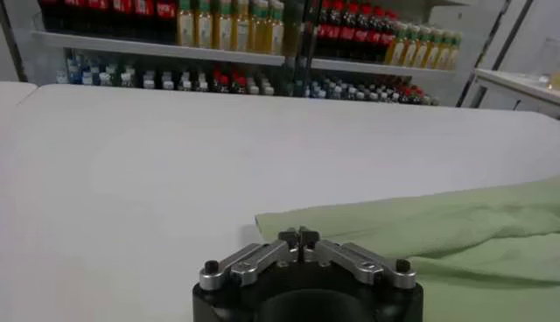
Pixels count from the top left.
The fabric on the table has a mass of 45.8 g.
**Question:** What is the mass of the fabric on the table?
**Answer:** The fabric on the table has a mass of 45.8 g.

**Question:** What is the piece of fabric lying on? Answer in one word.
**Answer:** Table

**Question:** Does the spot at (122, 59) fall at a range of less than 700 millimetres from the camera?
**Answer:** nope

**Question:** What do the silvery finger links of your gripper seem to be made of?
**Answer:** They seem to be made of metal.

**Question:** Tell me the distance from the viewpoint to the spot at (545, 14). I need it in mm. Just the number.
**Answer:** 2265

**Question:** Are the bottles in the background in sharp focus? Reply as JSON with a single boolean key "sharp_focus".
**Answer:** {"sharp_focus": false}

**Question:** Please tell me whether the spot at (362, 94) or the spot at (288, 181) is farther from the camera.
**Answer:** spot at (362, 94)

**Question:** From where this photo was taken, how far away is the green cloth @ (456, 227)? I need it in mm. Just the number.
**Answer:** 312

